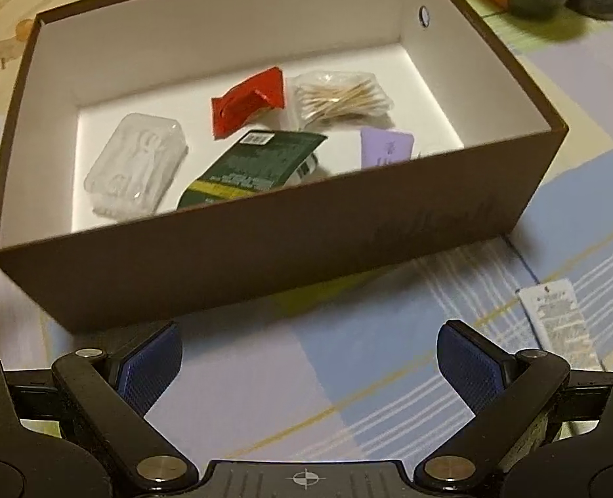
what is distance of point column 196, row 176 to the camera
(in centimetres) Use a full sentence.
In this image, the depth of point column 196, row 176 is roughly 38.6 cm.
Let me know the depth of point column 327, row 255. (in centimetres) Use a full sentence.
Seen from the camera, point column 327, row 255 lies at a depth of 30.6 cm.
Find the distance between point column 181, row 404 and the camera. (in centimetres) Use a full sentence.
The distance from the camera to point column 181, row 404 is 29.7 cm.
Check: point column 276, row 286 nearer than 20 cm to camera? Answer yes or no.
No.
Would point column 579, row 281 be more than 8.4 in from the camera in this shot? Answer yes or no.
Yes.
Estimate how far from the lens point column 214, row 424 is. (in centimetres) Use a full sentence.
The camera sees point column 214, row 424 at a depth of 29.0 cm.
